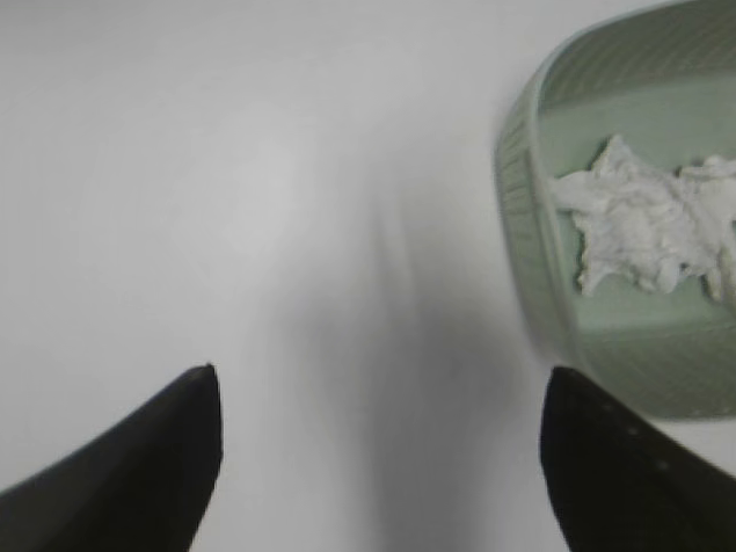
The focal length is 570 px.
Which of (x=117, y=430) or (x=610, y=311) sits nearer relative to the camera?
(x=117, y=430)

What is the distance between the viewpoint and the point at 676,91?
284 mm

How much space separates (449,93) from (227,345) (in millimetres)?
166

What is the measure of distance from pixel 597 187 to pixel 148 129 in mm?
219

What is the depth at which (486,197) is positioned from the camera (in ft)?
0.94

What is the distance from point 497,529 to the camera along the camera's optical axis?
29.5 centimetres

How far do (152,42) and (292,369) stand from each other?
0.563 feet

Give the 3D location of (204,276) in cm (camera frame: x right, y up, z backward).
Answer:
(-8.1, 0.0, -28.2)

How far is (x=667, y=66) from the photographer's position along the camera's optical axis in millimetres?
270

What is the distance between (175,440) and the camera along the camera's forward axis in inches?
3.81

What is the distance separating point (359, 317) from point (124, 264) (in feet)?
0.39

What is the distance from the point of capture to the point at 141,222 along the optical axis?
27.8 cm

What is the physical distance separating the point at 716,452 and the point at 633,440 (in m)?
0.26

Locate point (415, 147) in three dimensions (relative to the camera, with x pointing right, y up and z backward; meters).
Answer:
(0.024, 0.064, -0.281)

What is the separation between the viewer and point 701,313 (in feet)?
0.93

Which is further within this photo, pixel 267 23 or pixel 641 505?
pixel 267 23

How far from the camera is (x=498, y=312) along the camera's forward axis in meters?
0.29

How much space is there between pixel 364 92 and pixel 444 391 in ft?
0.51

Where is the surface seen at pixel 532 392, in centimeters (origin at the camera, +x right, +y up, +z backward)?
(8.4, -5.9, -29.2)

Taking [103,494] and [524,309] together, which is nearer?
[103,494]

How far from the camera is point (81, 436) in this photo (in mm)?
287
